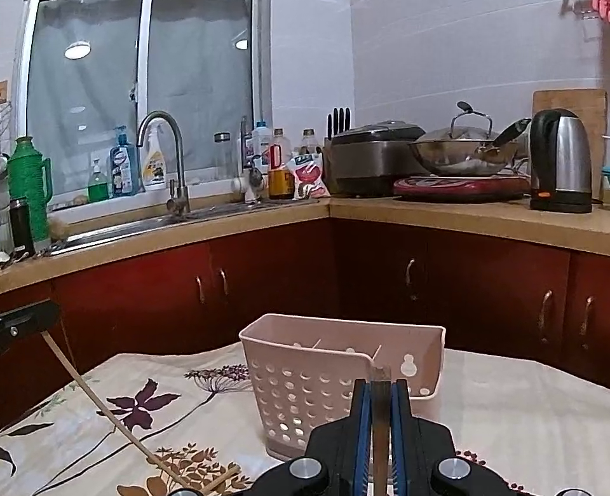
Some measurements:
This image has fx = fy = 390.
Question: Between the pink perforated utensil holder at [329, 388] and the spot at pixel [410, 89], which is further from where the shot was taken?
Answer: The spot at pixel [410, 89]

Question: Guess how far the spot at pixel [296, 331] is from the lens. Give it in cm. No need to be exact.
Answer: 39 cm

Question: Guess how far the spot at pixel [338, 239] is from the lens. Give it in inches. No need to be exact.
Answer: 45 in

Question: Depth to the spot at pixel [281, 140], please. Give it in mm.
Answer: 1463 mm

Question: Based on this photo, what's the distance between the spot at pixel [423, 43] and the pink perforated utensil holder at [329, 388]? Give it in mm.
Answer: 1519 mm

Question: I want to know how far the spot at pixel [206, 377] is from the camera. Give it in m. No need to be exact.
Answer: 0.57 m

